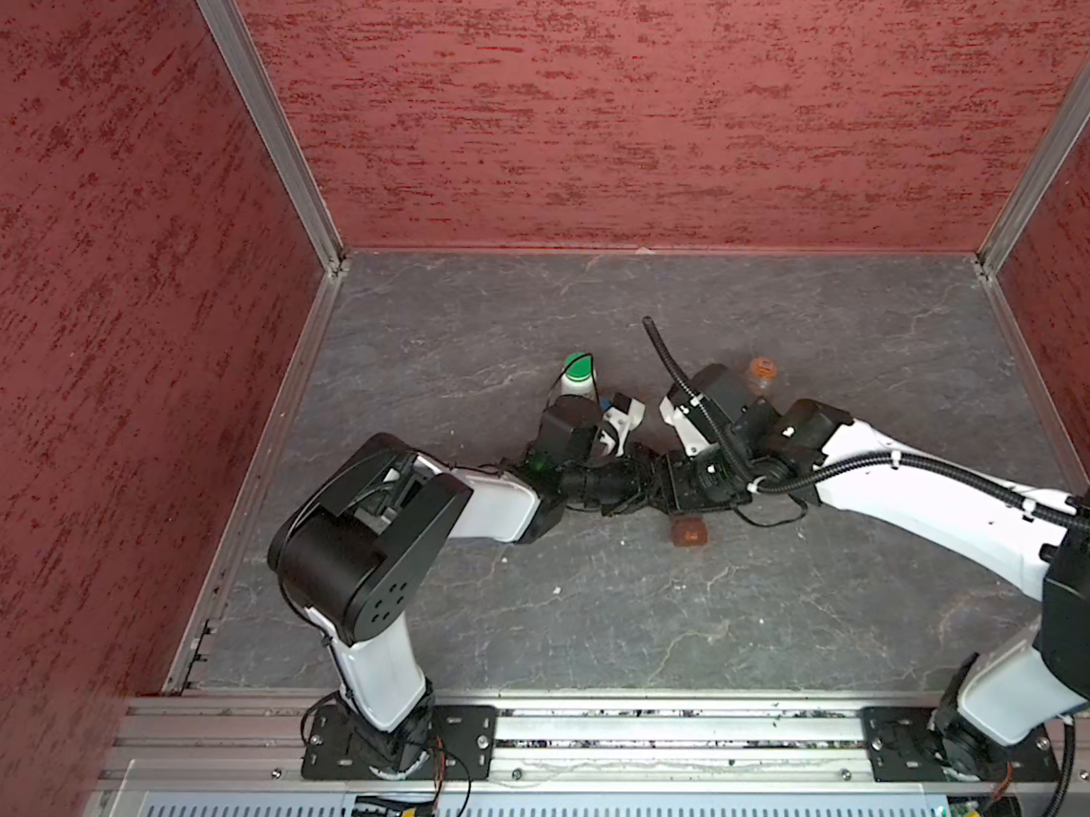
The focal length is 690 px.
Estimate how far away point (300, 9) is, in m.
0.93
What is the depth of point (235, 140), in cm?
98.1
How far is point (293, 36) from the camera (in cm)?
96.4
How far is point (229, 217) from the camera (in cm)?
96.8
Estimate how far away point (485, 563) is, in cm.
89.3
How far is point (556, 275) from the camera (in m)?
1.22
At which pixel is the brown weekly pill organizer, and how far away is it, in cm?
(690, 531), 86.5 cm
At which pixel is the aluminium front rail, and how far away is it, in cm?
(159, 745), 78.0 cm
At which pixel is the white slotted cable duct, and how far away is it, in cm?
(920, 816), 72.3 cm
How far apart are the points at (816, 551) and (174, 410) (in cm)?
83.1
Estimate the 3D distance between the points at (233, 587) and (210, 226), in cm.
47.4
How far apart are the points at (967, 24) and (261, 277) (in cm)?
108.1
